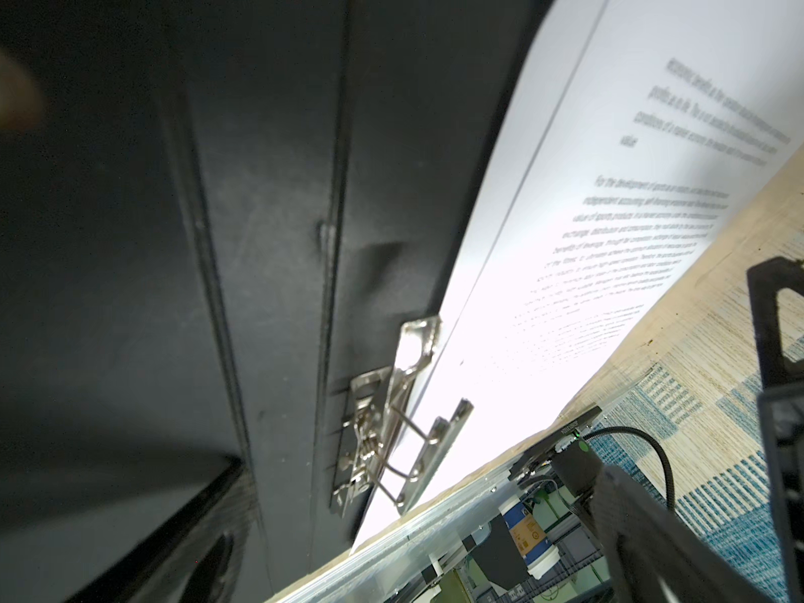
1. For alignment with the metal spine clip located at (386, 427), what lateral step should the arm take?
Left: 1.7 centimetres.
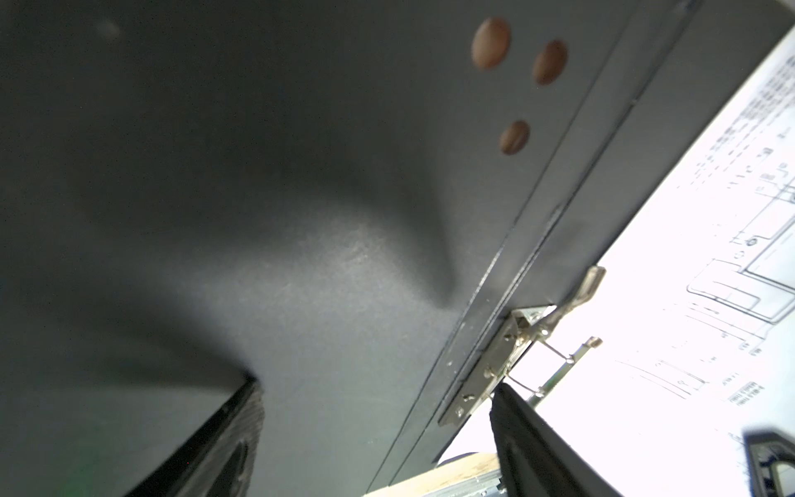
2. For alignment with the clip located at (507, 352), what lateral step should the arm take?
Right: 5.9 centimetres.
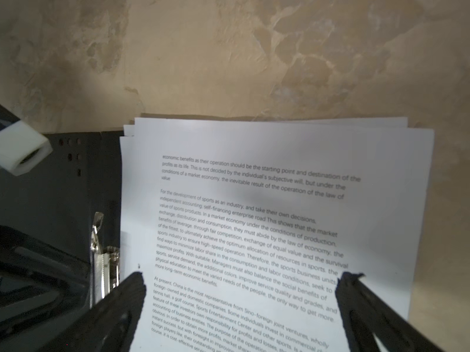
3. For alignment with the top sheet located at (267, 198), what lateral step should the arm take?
Right: 2.1 centimetres.
